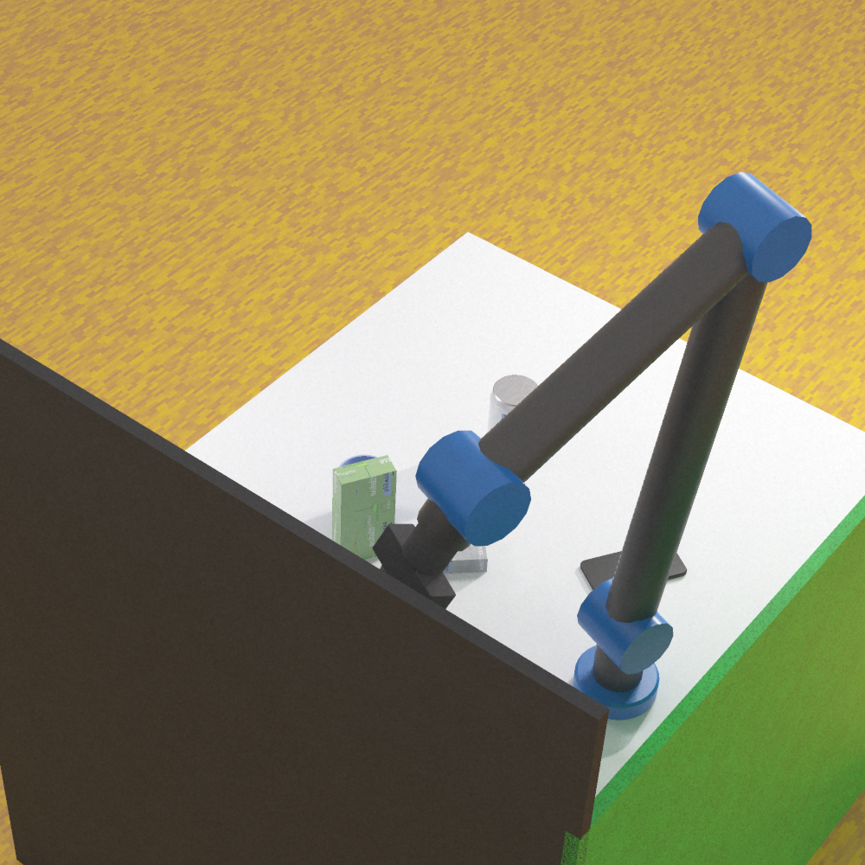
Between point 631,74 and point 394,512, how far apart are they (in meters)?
2.52

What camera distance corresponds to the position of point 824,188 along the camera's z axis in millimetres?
4903

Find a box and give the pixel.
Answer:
[362,503]

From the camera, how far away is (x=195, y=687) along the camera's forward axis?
104.31 inches

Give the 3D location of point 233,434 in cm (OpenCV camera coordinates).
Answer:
(-32.2, 0.4, 324.9)

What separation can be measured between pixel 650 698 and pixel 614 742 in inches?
3.23

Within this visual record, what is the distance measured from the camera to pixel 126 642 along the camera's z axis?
2.71 metres

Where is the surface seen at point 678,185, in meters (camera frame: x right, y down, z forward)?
(0.601, -0.603, 4.886)

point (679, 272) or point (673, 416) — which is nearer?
point (679, 272)

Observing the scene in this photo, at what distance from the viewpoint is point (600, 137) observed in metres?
5.02

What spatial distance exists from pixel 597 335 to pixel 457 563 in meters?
0.78

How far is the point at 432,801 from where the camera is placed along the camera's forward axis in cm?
242.2

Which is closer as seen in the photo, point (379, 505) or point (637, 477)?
point (379, 505)

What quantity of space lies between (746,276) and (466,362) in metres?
1.06

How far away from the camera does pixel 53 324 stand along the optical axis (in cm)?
441.2

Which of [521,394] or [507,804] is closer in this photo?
[507,804]

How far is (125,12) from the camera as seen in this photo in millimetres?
5350

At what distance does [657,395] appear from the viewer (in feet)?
11.03
